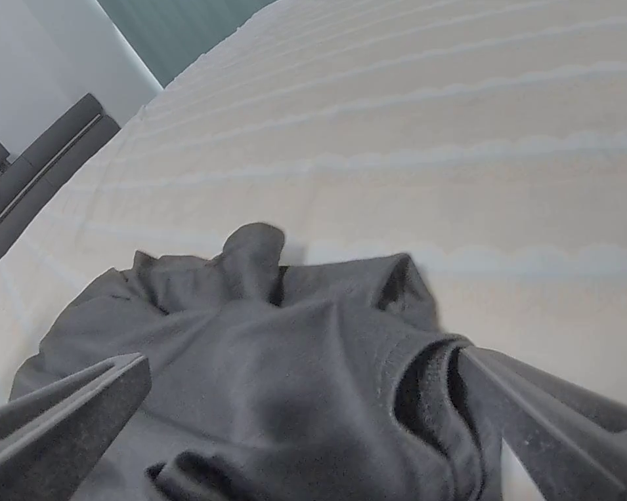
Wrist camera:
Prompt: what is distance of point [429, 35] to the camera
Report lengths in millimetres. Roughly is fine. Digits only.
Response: 313

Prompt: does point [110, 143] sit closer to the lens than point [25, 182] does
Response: yes

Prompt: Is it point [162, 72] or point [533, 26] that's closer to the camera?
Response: point [533, 26]

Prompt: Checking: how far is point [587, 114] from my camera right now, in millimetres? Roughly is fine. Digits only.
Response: 160

